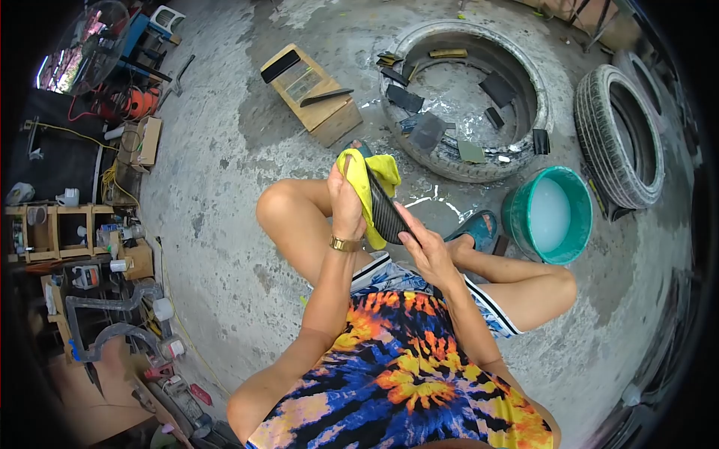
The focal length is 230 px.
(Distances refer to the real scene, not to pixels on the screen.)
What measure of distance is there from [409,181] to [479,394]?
68.4cm

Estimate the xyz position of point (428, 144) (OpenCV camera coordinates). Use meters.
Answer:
(0.181, -0.199, 0.554)

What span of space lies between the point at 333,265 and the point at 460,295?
0.22 m

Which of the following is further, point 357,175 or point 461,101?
point 461,101

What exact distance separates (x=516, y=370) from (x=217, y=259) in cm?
151.8

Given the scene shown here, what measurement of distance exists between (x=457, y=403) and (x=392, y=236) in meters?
0.27

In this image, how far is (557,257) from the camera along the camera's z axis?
0.48 m

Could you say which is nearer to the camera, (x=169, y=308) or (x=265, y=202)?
(x=265, y=202)

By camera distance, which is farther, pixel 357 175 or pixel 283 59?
pixel 283 59

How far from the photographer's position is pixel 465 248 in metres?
0.64

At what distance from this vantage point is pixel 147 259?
3.570 ft

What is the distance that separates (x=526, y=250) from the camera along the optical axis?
0.56 metres

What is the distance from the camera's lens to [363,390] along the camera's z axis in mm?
206

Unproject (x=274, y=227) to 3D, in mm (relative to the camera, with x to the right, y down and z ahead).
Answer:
(-154, 12, 406)

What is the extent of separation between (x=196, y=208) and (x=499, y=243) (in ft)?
4.57

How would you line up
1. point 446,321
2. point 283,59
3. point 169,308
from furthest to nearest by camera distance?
point 169,308 > point 283,59 > point 446,321

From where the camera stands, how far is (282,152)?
89.5 centimetres

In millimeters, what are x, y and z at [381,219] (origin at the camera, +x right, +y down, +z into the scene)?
(37, -3, 369)

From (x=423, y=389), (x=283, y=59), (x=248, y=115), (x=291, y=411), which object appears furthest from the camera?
(x=248, y=115)

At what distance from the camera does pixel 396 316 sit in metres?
0.40

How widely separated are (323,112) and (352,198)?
0.47 m

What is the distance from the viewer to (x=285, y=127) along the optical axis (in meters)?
0.90

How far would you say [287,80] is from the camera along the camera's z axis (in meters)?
0.68
